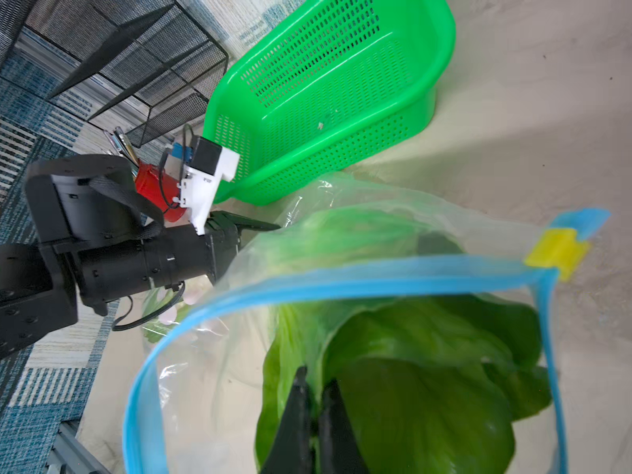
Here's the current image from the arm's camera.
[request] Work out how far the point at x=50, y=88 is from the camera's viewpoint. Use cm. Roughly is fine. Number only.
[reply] 63
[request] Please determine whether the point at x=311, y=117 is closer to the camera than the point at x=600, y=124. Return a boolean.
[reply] false
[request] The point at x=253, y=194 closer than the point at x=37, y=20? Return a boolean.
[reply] true
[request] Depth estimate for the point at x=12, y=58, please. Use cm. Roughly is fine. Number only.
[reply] 58
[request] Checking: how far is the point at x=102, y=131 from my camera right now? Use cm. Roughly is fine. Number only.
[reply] 71
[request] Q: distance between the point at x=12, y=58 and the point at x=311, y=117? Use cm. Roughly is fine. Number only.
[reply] 70
